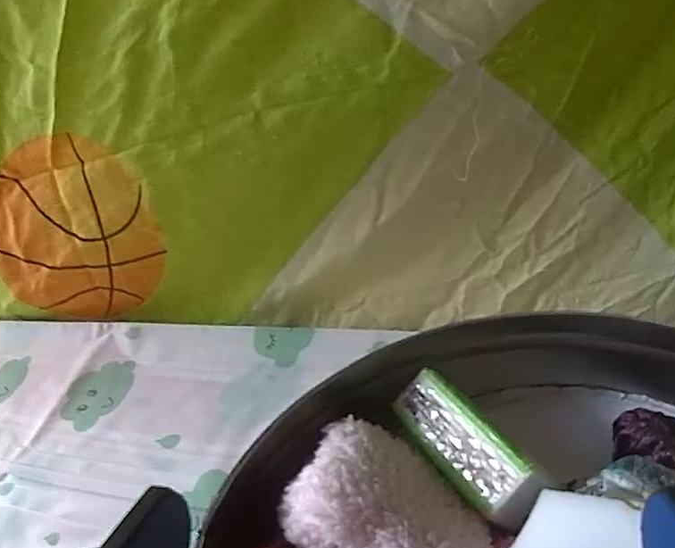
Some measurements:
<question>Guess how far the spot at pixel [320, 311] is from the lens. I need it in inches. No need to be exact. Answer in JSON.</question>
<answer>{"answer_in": 14}</answer>
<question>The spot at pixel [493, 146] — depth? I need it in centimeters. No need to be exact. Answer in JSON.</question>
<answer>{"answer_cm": 30}</answer>
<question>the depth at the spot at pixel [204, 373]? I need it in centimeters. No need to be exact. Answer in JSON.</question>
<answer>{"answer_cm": 33}</answer>
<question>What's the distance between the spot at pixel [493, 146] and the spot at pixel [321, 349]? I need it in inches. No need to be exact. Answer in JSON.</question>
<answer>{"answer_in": 6}</answer>
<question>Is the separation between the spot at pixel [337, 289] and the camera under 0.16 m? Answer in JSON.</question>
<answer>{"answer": false}</answer>
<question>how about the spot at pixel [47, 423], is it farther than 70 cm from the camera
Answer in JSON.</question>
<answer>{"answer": false}</answer>
